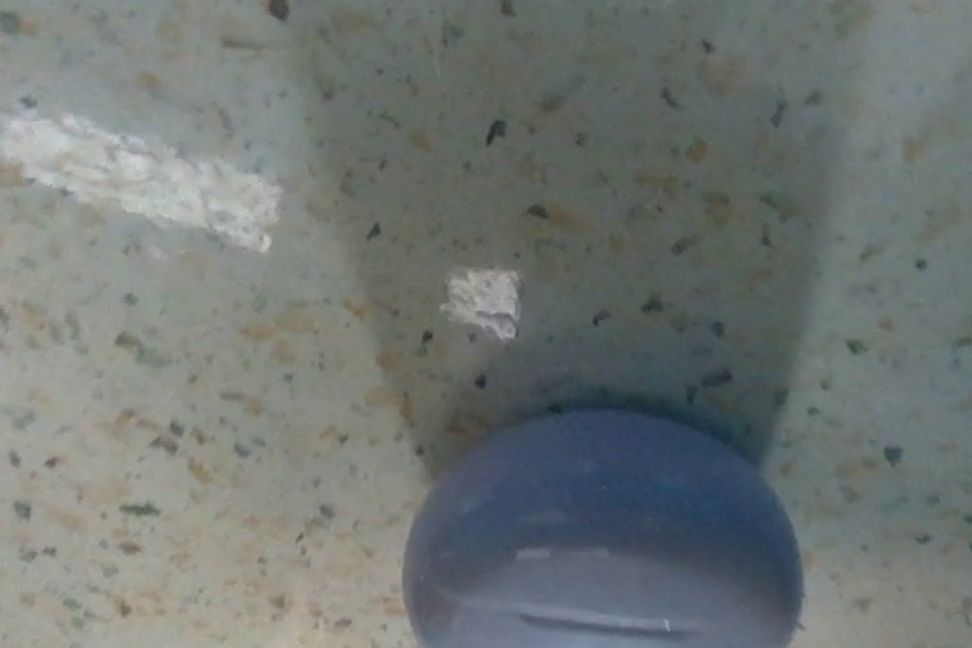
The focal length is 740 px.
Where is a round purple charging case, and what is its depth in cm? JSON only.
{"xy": [601, 569], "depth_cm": 7.9}
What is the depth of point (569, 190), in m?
0.075
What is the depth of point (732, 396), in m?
0.089
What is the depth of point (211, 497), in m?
0.103
